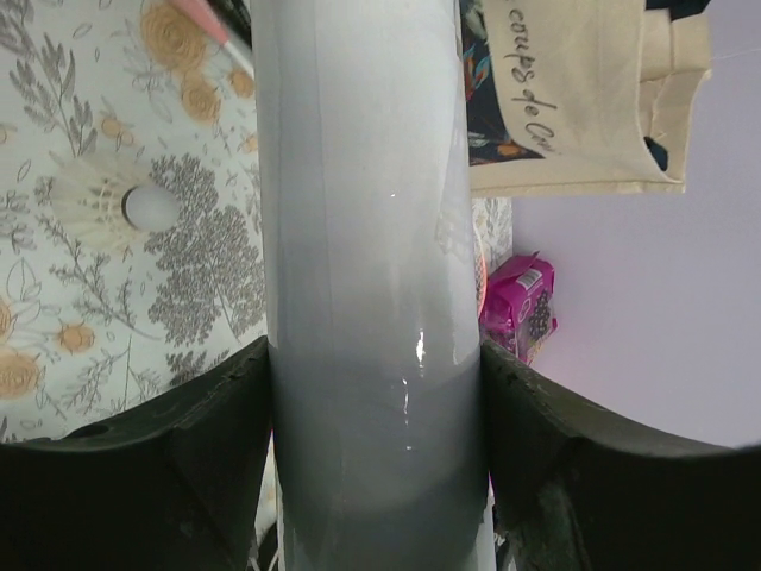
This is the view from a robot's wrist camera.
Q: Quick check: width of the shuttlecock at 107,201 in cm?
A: 6.2
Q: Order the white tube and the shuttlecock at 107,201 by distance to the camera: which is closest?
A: white tube
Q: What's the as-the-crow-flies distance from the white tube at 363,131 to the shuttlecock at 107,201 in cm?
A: 26.3
